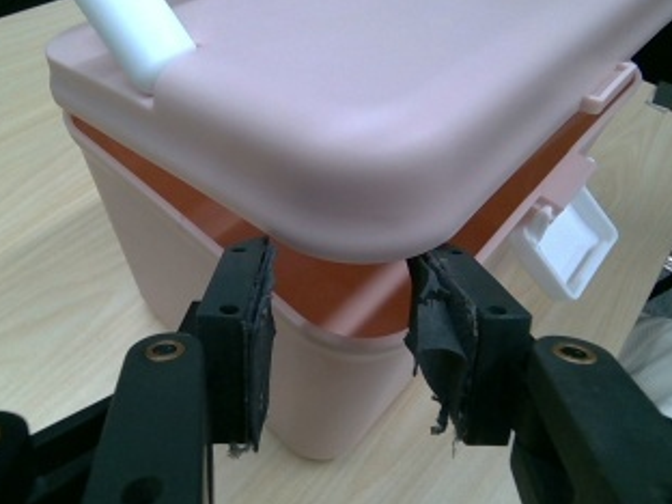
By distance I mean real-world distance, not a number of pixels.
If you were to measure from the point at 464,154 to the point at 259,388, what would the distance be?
5.7cm

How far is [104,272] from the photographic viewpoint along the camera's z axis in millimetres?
271

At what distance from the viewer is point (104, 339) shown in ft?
0.804

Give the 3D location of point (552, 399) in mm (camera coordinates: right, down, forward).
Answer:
(28, 19, 63)

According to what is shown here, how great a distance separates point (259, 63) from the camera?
10.1cm

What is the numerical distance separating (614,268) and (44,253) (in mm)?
365

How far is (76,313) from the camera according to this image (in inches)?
9.92

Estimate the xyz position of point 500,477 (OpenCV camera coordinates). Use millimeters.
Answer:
(78, 107, 226)

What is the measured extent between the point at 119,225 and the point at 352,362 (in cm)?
13.6

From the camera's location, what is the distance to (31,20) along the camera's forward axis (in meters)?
0.451

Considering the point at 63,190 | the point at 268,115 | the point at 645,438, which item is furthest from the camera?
the point at 63,190

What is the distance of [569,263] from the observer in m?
0.179

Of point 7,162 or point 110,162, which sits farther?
point 7,162

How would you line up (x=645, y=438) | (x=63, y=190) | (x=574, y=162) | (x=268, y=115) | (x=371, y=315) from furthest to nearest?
(x=63, y=190) → (x=371, y=315) → (x=574, y=162) → (x=268, y=115) → (x=645, y=438)

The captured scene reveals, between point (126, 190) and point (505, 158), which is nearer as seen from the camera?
point (505, 158)

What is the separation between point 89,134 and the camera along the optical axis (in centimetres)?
17.0

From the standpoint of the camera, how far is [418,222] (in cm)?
9.0

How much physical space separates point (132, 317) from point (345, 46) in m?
0.205

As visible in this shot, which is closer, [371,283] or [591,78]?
[591,78]

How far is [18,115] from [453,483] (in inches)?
15.74

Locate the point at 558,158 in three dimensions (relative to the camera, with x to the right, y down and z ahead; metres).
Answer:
(0.081, -0.034, 0.177)

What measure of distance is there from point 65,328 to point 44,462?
217mm

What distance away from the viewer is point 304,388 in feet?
0.503
